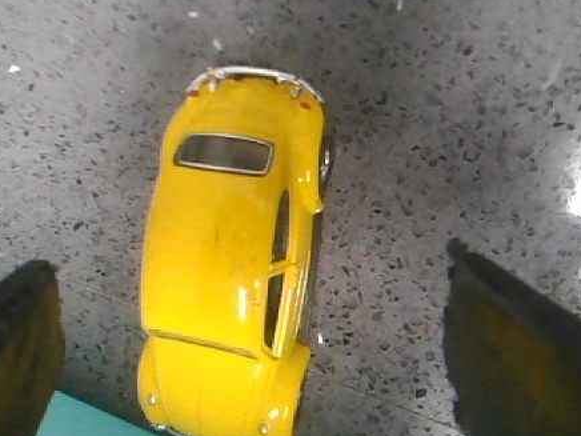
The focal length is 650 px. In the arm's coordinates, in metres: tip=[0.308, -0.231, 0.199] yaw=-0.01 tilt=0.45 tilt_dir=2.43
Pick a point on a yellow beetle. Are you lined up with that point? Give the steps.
Yellow beetle: pixel (236, 210)
Going straight down, the gripper lands at: (310, 272)
Offset right in the image ≈ -0.014 m
Offset up in the image ≈ 0.017 m
Image right, in the arm's axes = (cos(yaw), sin(yaw)) = (cos(-0.01), sin(-0.01)) = (1.000, -0.010)
Image up, in the arm's axes = (-sin(yaw), cos(yaw)) = (0.010, 1.000)
Move = offset right × image right + offset up × image up = -0.014 × (1.000, -0.010) + 0.017 × (0.010, 1.000) = (-0.014, 0.017) m
Goal = tip + move = (0.308, -0.231) + (-0.014, 0.017) = (0.294, -0.214) m
Length of the move = √((-0.014)² + 0.017²) = 0.022 m
Lined up (within 0.02 m)? 0.022 ≥ 0.02, so no
